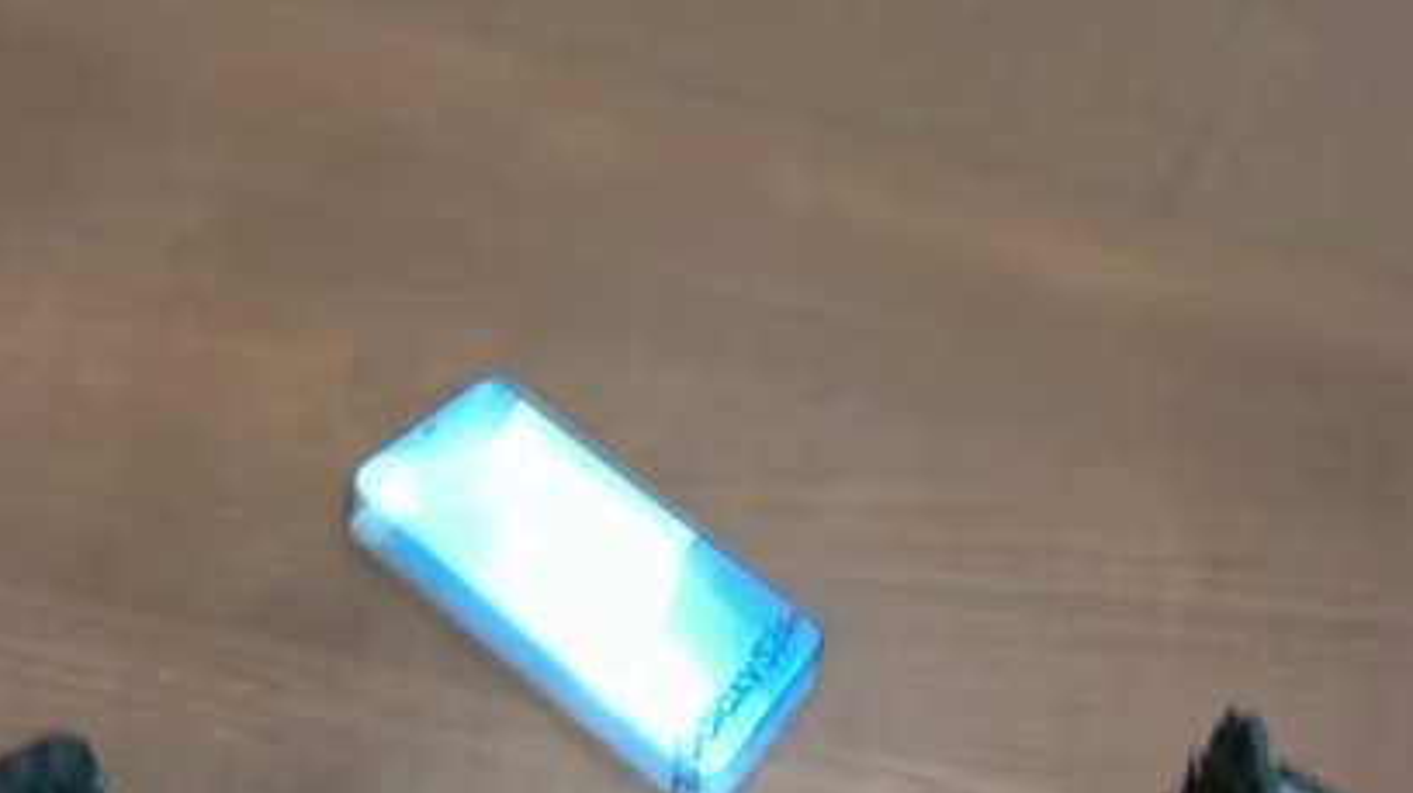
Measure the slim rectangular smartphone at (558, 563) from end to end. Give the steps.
True span ≈ 15.9 cm
Endpoints: (403, 440), (774, 736)
Span in pixels = √((774 − 403)² + (736 − 440)²) = 475 px
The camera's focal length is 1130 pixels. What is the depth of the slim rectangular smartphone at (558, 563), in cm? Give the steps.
Depth = focal length × true span ÷ span in pixels = 1130 × 15.9 ÷ 475 = 37.8 cm
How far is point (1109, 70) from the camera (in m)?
0.593
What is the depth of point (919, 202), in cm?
58.9
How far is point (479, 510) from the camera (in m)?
0.379
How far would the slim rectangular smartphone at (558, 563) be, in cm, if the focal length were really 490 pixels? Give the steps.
Depth = focal length × true span ÷ span in pixels = 490 × 15.9 ÷ 475 = 16.4 cm
